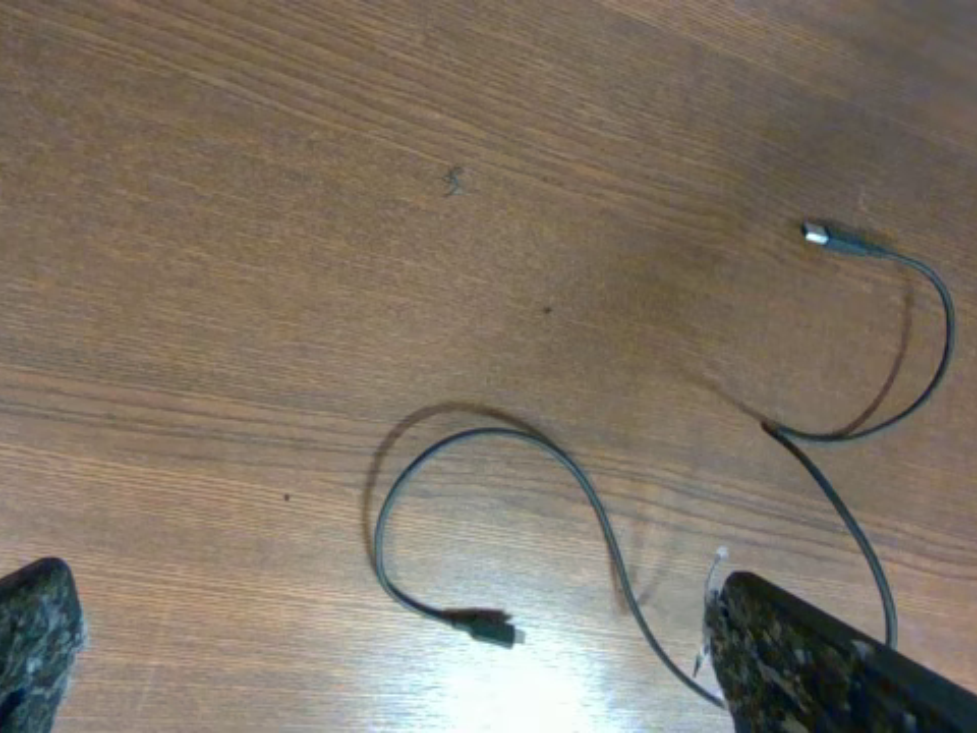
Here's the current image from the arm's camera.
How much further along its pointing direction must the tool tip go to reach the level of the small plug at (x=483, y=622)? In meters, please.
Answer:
Roughly 0.195 meters ahead of the tips.
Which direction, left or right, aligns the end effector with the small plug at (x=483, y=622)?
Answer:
Right, I think.
